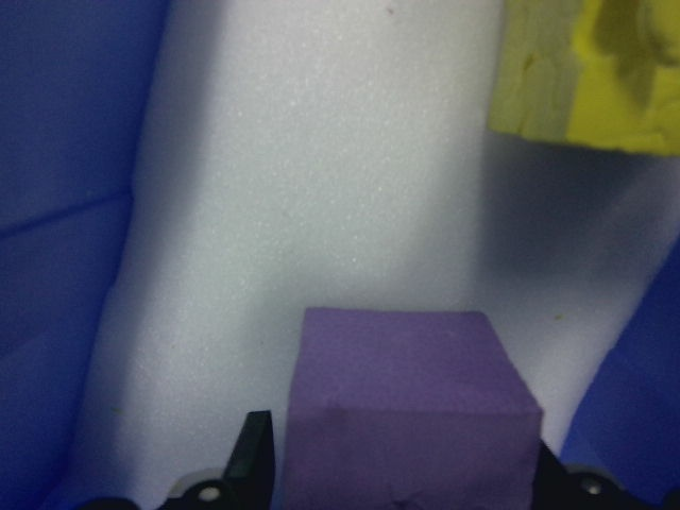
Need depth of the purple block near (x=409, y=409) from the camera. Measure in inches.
That's 4.4 inches.
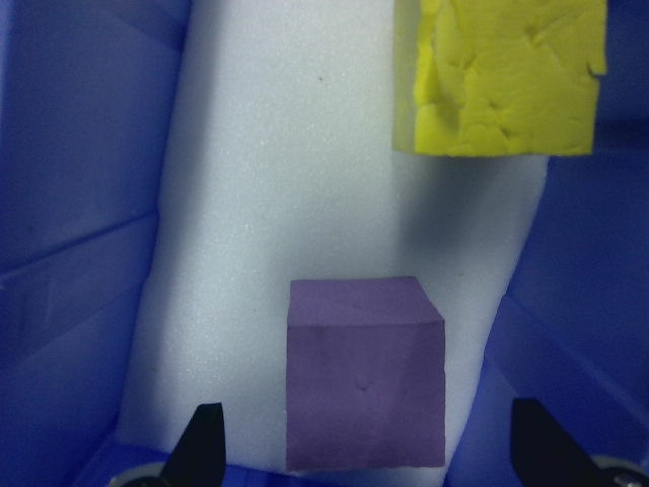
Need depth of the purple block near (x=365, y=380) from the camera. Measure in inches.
That's 6.7 inches.
